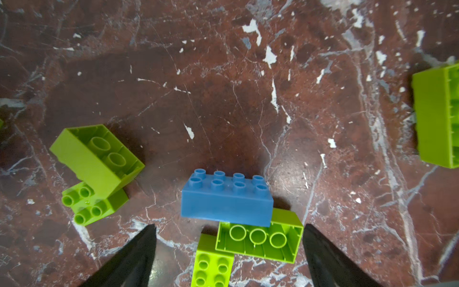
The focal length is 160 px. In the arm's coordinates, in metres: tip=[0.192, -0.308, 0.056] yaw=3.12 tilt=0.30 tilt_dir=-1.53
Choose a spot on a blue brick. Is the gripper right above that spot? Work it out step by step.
Blue brick: at (235, 199)
Where the gripper would land: (227, 215)
Gap right in the picture ≈ 0.005 m
Gap up in the picture ≈ 0.011 m
Picture right, in the arm's axes = (cos(yaw), sin(yaw)) = (cos(3.12), sin(3.12)) = (-1.000, 0.022)
Picture up, in the arm's axes = (-sin(yaw), cos(yaw)) = (-0.022, -1.000)
Move = gap right × picture right + gap up × picture up = 0.005 × (-1.000, 0.022) + 0.011 × (-0.022, -1.000) = (-0.005, -0.011) m
Target = tip + move = (0.192, -0.308) + (-0.005, -0.011) = (0.187, -0.319) m
Distance to move = √((-0.005)² + (-0.011)²) = 0.012 m
Lined up (within 0.02 m)? 0.012 < 0.02, so yes
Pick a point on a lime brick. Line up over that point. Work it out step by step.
Lime brick: at (214, 261)
Where the gripper would land: (227, 215)
Gap right in the picture ≈ -0.011 m
Gap up in the picture ≈ -0.047 m
Picture right, in the arm's axes = (cos(yaw), sin(yaw)) = (cos(3.12), sin(3.12)) = (-1.000, 0.022)
Picture up, in the arm's axes = (-sin(yaw), cos(yaw)) = (-0.022, -1.000)
Move = gap right × picture right + gap up × picture up = -0.011 × (-1.000, 0.022) + (-0.047) × (-0.022, -1.000) = (0.012, 0.047) m
Target = tip + move = (0.192, -0.308) + (0.012, 0.047) = (0.204, -0.261) m
Distance to move = √(0.012² + 0.047²) = 0.049 m
Lined up already (within 0.02 m)? 0.049 ≥ 0.02, so no
